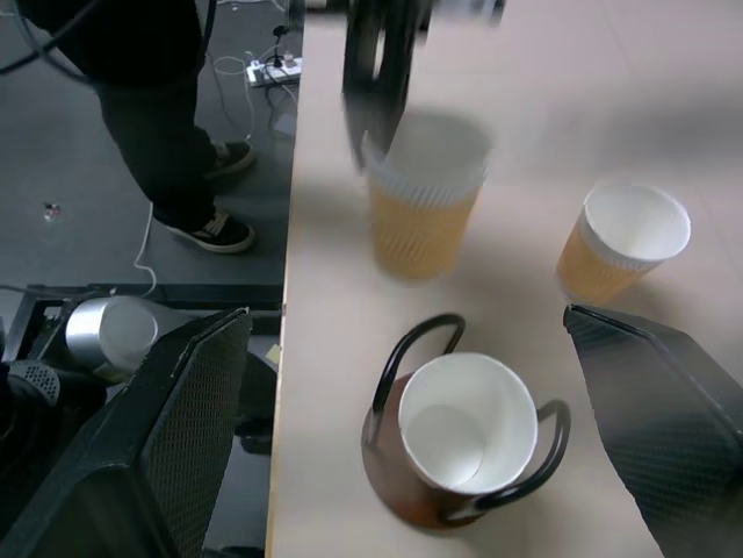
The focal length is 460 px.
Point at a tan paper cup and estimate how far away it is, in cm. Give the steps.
Location: (630, 227)
Opposite edges: (589, 197), (641, 275)
Apparent size = √((641 − 589)² + (275 − 197)²) = 94 px
Real size ≈ 6.7 cm
Depth = focal length × real size / apparent size = 460 × 6.7 / 94 = 32.8 cm
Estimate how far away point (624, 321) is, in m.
0.08
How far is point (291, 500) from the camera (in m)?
0.30
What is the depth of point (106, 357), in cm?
41.2
